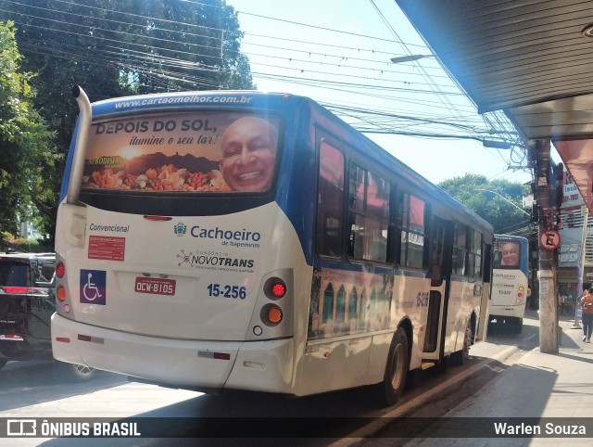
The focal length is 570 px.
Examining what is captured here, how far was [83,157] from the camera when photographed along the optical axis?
16.9 feet

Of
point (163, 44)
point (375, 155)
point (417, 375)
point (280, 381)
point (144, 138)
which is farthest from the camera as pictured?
point (163, 44)

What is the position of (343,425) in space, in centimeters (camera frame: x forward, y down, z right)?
(595, 210, 49)

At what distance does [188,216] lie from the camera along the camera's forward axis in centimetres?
474

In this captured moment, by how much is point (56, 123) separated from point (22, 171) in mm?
7679

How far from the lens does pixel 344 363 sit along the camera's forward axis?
5.30 meters

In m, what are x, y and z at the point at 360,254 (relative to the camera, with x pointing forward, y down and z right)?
(5.67, 0.31, 0.64)

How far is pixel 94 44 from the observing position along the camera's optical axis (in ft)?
58.9

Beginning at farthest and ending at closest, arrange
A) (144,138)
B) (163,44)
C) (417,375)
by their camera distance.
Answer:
(163,44), (417,375), (144,138)

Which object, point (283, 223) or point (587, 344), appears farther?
point (587, 344)

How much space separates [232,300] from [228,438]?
152 cm

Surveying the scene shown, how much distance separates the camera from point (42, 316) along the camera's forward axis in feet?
25.2

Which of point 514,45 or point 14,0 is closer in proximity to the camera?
point 514,45

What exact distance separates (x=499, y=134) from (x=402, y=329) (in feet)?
36.9

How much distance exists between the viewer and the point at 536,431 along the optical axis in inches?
235

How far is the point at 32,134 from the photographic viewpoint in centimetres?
1023

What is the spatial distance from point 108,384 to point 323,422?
339 cm

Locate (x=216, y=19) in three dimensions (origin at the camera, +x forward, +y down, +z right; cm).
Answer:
(2100, -752, -295)

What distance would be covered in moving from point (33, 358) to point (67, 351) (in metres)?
3.02

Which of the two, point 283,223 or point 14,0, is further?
point 14,0

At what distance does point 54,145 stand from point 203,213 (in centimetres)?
1371

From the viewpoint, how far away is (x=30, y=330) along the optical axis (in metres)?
7.56

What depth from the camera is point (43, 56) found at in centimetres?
1789
